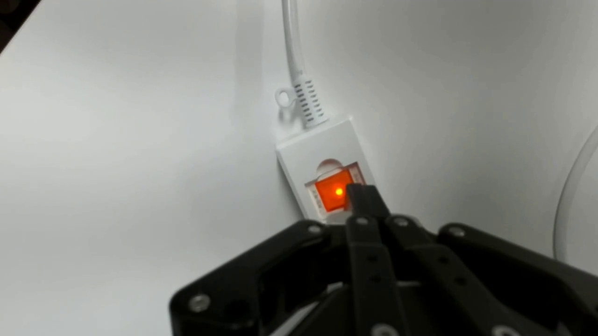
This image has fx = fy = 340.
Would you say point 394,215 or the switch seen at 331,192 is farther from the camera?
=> the switch seen at 331,192
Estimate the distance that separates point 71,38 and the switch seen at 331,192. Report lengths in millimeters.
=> about 191 mm
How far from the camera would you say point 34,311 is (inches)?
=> about 10 in
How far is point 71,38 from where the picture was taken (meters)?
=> about 0.22 m
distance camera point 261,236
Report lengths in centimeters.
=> about 24 cm
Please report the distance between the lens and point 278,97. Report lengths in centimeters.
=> about 23 cm
